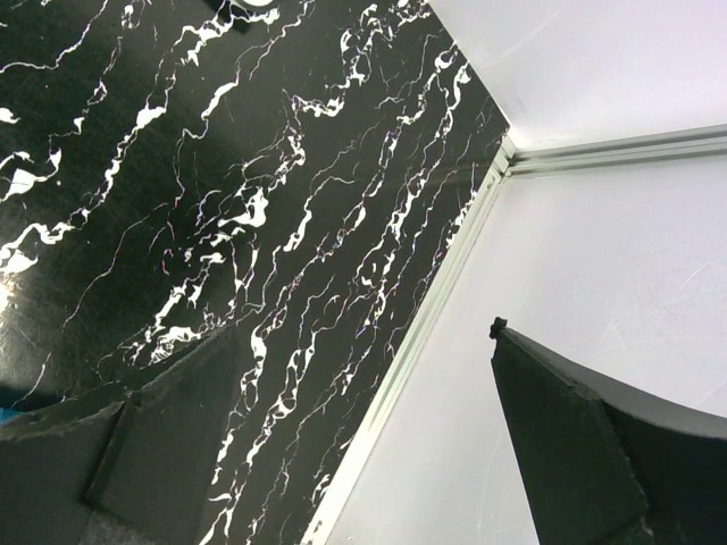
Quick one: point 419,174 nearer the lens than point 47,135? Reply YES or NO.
NO
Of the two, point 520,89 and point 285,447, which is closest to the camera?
point 285,447
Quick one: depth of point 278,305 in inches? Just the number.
18.7
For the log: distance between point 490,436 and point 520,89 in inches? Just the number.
18.3
